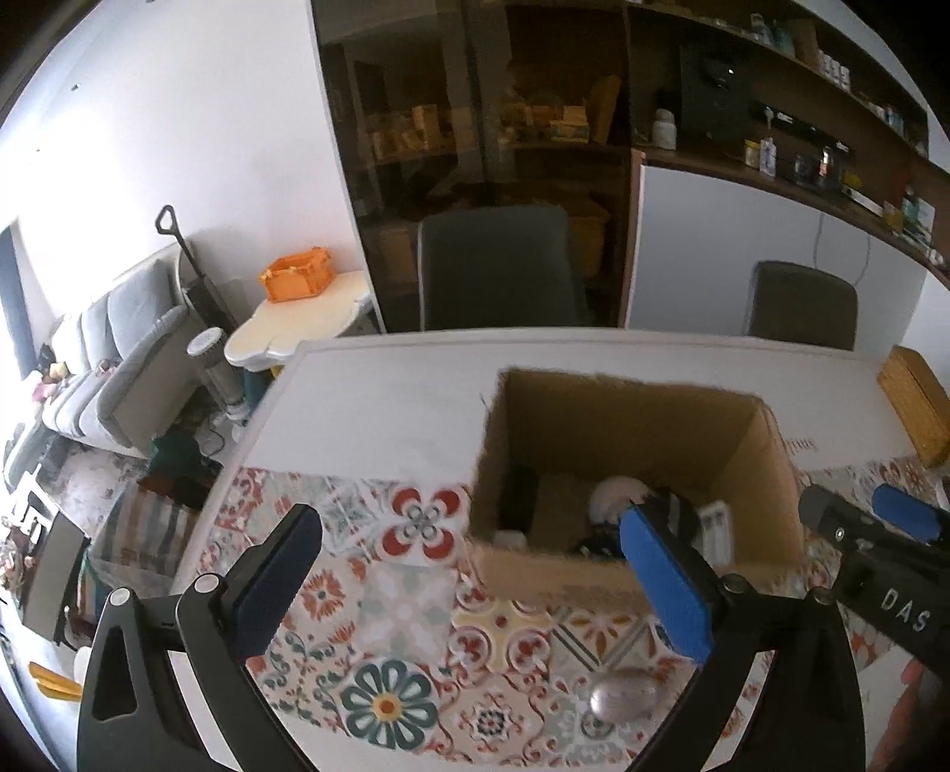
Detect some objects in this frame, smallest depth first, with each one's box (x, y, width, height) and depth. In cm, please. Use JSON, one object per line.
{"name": "cardboard box", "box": [467, 370, 338, 242], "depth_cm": 28.9}
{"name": "white bottle", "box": [652, 109, 25, 41], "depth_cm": 77.1}
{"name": "cardboard box", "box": [562, 105, 26, 21], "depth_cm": 80.1}
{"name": "cardboard box", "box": [411, 105, 32, 45], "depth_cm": 81.5}
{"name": "cardboard box", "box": [530, 105, 28, 23], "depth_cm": 82.3}
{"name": "dark gray chair", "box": [418, 205, 169, 126], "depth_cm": 82.3}
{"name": "cardboard box", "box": [550, 121, 40, 22], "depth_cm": 83.4}
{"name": "cardboard box", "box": [369, 131, 19, 29], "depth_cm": 87.3}
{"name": "cardboard box", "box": [378, 222, 39, 61], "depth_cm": 111.9}
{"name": "white side table", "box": [225, 271, 146, 101], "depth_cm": 122.4}
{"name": "orange plastic basket", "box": [259, 247, 76, 55], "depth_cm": 130.3}

